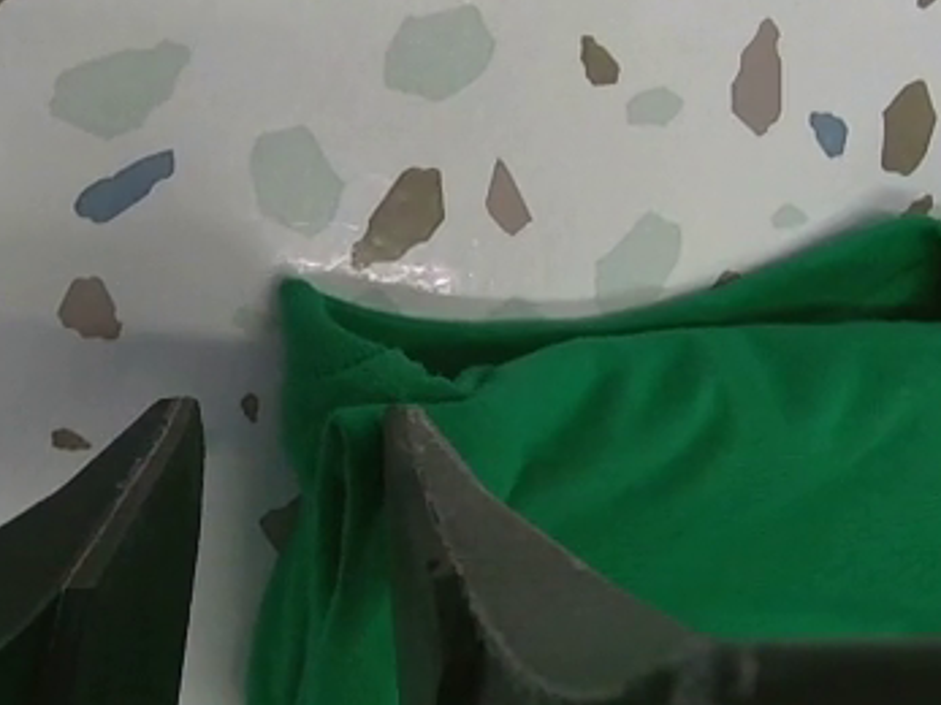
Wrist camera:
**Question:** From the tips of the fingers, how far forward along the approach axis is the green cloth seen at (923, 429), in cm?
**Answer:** 3.0 cm.

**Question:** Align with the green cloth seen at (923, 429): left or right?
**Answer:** Right.

